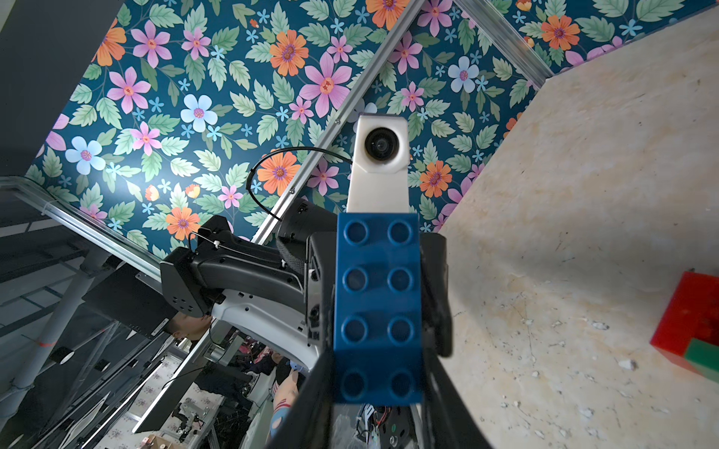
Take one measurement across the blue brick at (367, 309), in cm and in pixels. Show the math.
Physical size ≈ 3.0 cm
Endpoints: (334, 309), (420, 309)
Size in pixels = 420 - 334 = 86 px
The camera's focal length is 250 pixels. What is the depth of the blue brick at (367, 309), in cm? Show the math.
Depth = focal length · physical size / size in pixels = 250 · 3.0 / 86 = 8.7 cm
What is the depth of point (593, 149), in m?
0.39
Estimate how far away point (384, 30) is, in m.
0.65
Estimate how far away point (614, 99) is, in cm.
41.7
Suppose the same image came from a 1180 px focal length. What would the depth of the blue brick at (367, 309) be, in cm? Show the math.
Depth = focal length · physical size / size in pixels = 1180 · 3.0 / 86 = 41.2 cm
